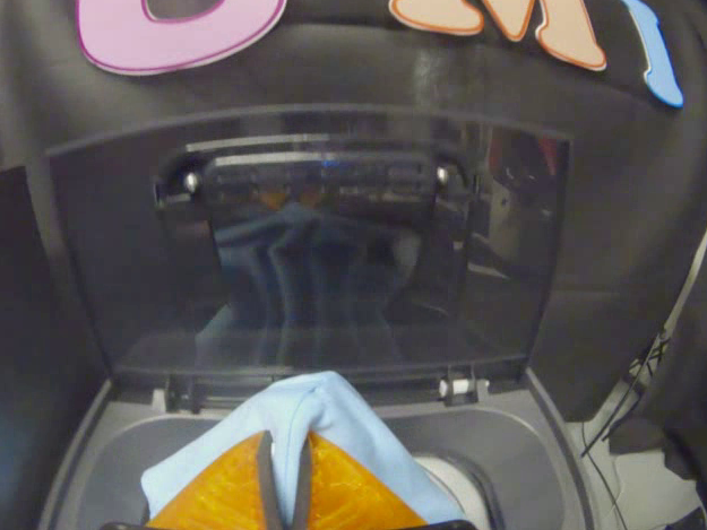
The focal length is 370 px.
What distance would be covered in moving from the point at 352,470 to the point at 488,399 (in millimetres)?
224

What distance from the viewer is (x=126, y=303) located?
0.784 ft

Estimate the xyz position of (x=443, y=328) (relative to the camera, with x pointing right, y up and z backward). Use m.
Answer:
(0.072, -0.055, -0.281)

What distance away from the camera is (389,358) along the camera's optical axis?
0.288 metres

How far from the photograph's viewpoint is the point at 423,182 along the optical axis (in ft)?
0.733

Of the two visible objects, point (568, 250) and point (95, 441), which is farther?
point (568, 250)

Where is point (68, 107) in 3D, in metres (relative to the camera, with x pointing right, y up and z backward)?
(-0.342, 0.241, -0.321)

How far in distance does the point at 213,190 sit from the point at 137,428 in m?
0.217

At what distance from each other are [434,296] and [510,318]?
0.074m

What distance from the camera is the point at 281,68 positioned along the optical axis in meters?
0.345

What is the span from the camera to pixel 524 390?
0.291m

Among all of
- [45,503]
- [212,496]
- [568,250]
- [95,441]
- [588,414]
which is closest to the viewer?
[212,496]

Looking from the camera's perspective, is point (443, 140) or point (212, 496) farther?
point (443, 140)

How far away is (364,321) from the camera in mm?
272

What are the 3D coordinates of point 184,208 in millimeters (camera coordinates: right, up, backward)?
(-105, 43, -215)

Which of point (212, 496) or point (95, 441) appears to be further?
point (95, 441)

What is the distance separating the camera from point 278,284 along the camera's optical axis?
0.250 m

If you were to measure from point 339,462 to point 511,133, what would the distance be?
23.3cm

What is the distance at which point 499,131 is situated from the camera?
0.214 metres

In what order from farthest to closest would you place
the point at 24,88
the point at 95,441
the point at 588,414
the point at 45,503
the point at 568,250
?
the point at 588,414 > the point at 568,250 > the point at 24,88 > the point at 95,441 > the point at 45,503

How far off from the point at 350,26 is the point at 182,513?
45.7 centimetres

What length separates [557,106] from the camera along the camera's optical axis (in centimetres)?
38.9

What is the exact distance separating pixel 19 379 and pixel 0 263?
9.4 centimetres
